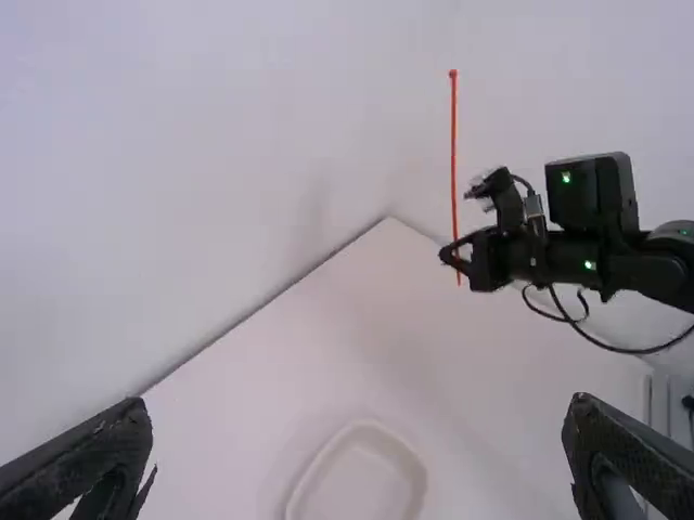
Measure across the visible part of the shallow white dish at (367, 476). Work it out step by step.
Real size: about 16.0 cm
Edges: (307, 470), (425, 470)
Size in the image = 425 - 307 = 118 px
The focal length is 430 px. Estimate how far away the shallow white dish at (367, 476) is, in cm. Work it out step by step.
Distance = focal length * real size / size in the image = 430 * 16.0 / 118 = 58.3 cm
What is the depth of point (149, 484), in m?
0.500
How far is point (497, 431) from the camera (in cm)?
67.8
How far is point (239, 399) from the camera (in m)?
0.613
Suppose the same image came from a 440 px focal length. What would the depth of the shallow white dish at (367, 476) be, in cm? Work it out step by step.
Distance = focal length * real size / size in the image = 440 * 16.0 / 118 = 59.7 cm
